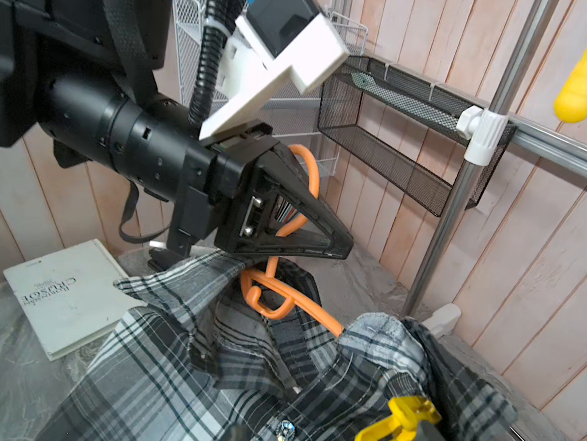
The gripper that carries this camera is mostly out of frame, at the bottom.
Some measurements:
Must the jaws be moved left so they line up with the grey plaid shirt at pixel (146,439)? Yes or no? Yes
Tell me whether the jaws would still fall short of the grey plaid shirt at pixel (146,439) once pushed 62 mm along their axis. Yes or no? Yes
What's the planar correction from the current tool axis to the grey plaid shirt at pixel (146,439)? Left: 129 mm, then down: 117 mm
